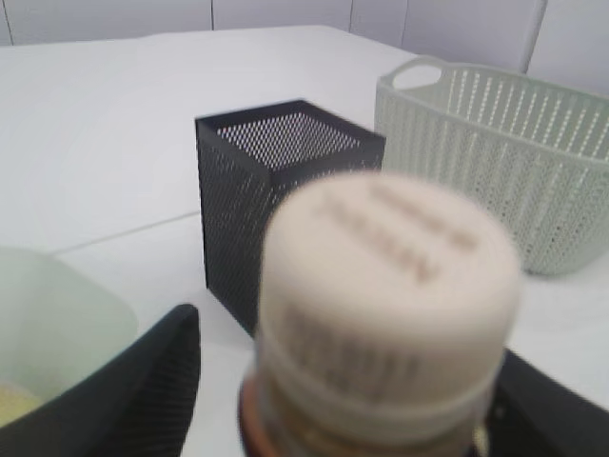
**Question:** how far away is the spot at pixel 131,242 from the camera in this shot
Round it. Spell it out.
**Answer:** Thirty-three centimetres.

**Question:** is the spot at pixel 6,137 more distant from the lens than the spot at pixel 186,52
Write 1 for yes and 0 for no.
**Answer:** 0

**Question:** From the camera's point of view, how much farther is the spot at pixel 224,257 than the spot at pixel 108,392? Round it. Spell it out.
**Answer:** Eighteen centimetres.

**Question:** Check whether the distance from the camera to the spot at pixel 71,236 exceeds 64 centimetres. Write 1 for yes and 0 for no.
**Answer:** 0

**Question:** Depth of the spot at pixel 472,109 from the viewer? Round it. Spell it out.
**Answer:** Forty-six centimetres.

